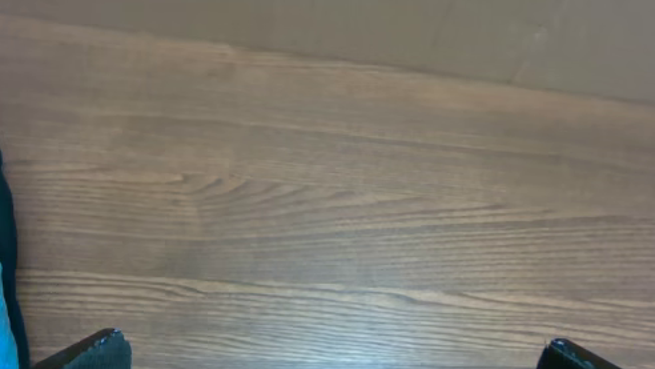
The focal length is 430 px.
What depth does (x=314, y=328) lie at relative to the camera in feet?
1.234

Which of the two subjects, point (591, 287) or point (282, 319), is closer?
point (282, 319)

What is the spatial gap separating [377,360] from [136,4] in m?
0.538

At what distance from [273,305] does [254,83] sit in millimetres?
319

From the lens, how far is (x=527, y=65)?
2.207 ft

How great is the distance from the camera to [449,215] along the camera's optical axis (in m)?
0.489

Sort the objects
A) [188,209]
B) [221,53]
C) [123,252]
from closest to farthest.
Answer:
[123,252] → [188,209] → [221,53]

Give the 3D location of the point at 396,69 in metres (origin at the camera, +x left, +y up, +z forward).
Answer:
(-0.105, 0.173, 0.663)

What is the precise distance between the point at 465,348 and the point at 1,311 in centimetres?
35.8

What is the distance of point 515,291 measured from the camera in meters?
0.437

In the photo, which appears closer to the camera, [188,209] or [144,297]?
[144,297]

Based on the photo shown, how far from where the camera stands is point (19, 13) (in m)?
0.594

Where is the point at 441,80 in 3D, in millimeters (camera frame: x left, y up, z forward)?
(-175, 159, 667)

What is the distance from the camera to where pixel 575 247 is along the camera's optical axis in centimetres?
49.1

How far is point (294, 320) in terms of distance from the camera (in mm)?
378

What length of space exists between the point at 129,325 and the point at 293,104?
331 mm

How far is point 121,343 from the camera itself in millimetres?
95

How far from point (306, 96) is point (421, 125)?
159mm

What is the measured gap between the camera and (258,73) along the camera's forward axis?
0.599 meters

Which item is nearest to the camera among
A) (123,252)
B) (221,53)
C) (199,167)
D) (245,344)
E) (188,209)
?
(245,344)

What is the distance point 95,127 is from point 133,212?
0.432 ft

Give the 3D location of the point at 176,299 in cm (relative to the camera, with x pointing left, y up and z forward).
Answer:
(13.1, -9.9, 37.3)
